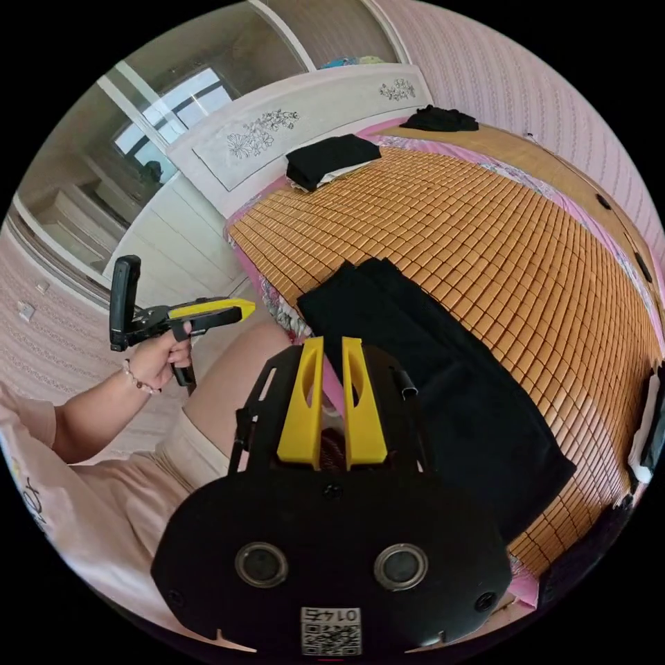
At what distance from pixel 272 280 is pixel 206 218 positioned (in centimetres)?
89.0

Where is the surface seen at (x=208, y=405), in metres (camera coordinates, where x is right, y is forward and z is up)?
(-0.232, 0.302, -0.121)

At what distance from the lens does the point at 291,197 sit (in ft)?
1.988

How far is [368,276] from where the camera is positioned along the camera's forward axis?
0.324 metres

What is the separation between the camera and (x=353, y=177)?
529mm

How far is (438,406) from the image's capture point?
0.217 meters

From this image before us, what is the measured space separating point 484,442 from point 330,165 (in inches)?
31.75

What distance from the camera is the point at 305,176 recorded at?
1.665 ft

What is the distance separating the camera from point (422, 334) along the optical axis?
262 mm

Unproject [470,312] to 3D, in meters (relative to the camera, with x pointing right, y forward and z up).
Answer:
(0.234, 0.284, 0.046)

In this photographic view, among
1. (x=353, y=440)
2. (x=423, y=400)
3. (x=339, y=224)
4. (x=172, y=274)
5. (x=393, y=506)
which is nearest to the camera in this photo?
(x=393, y=506)

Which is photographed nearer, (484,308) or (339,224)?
(484,308)

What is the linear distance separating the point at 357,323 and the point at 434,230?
297 mm

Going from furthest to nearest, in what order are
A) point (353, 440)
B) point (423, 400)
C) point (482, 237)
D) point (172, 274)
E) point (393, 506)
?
point (172, 274)
point (482, 237)
point (423, 400)
point (353, 440)
point (393, 506)

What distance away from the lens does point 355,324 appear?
0.297 meters

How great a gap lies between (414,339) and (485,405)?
0.131 metres

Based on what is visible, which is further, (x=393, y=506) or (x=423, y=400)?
(x=423, y=400)

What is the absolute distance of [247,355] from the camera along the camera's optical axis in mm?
351

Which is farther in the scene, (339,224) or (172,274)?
(172,274)

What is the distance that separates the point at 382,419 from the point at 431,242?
41.2 cm

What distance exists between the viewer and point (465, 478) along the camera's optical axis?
0.171 metres

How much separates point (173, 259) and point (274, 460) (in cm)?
135.5

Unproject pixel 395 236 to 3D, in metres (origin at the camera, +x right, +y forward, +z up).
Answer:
(0.136, 0.382, 0.226)
